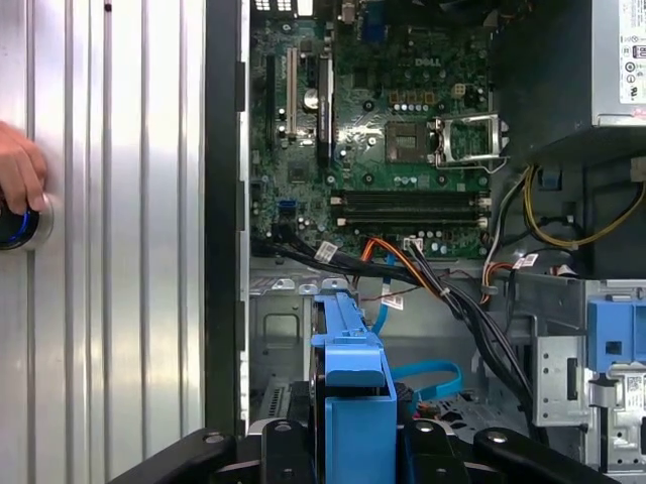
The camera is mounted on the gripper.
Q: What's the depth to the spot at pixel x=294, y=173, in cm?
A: 40.4 centimeters
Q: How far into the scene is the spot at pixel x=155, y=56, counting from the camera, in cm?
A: 42.3 centimeters
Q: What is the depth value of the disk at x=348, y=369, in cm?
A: 11.8 centimeters
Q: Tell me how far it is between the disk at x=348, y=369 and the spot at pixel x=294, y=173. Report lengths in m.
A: 0.308 meters
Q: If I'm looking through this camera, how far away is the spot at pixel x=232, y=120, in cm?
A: 24.8 centimeters
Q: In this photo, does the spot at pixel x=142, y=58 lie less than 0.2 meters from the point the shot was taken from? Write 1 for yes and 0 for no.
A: 0
